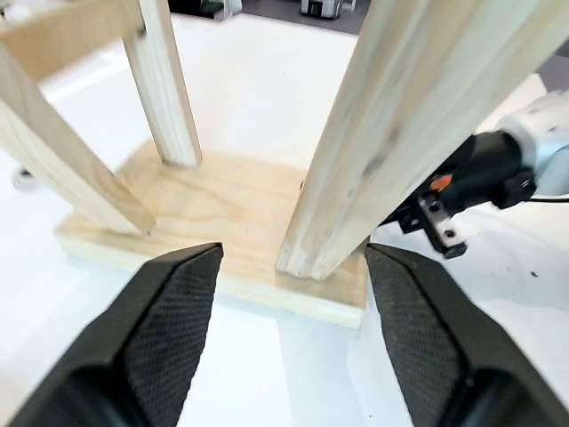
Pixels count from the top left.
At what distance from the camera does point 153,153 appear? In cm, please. 27.2 cm
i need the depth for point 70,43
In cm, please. 13.4 cm
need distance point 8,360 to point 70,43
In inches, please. 7.3 in
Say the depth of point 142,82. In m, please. 0.207 m
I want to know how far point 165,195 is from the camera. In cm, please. 23.8 cm
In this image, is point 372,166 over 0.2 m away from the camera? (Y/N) N
